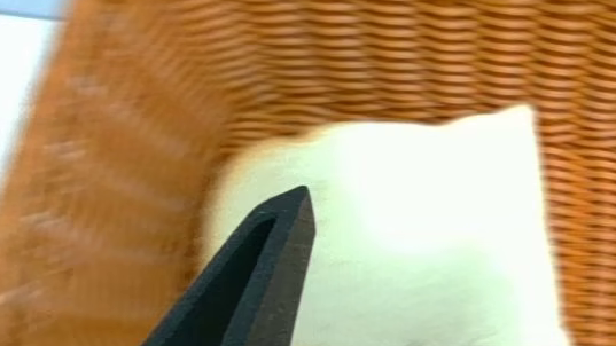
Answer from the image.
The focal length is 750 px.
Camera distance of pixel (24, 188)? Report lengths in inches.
approx. 10.2 in
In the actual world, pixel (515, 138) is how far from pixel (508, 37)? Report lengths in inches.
approx. 1.6 in
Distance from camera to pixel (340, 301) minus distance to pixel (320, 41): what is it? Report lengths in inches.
approx. -1.7 in
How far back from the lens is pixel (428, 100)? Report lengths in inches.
approx. 12.9 in
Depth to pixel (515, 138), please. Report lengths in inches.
approx. 11.7 in
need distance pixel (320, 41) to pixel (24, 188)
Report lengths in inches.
approx. 5.0 in
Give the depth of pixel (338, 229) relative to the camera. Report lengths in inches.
approx. 11.4 in
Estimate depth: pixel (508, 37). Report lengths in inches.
approx. 11.6 in
